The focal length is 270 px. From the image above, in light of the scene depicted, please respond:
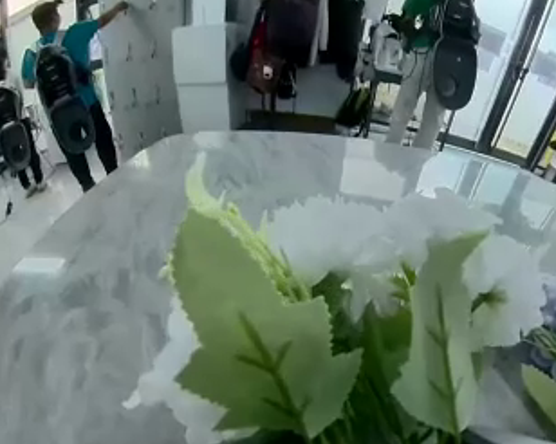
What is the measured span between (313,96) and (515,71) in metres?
2.274

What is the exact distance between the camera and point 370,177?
1.024ft

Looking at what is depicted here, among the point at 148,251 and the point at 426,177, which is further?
the point at 426,177

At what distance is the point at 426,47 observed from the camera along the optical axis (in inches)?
57.84

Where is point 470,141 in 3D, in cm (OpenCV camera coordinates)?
(222.8, -113.1, 285.6)

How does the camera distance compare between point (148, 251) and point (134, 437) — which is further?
point (148, 251)

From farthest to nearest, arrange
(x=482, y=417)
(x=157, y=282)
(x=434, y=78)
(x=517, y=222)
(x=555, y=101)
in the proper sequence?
(x=555, y=101)
(x=434, y=78)
(x=517, y=222)
(x=157, y=282)
(x=482, y=417)

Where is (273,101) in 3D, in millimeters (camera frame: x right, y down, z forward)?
(-70, -982, 2328)

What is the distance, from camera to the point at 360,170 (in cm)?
32.8

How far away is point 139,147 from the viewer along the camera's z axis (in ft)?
9.894

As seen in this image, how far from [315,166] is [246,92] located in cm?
284.5

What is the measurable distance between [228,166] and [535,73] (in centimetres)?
380.3

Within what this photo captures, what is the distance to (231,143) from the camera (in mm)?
394

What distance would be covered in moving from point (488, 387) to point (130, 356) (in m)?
0.204

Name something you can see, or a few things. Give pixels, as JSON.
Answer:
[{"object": "white flowers", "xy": [336, 264]}]

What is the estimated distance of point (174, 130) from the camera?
9.398 feet

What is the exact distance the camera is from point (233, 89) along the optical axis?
260.4cm

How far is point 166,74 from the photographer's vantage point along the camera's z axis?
2.597 m
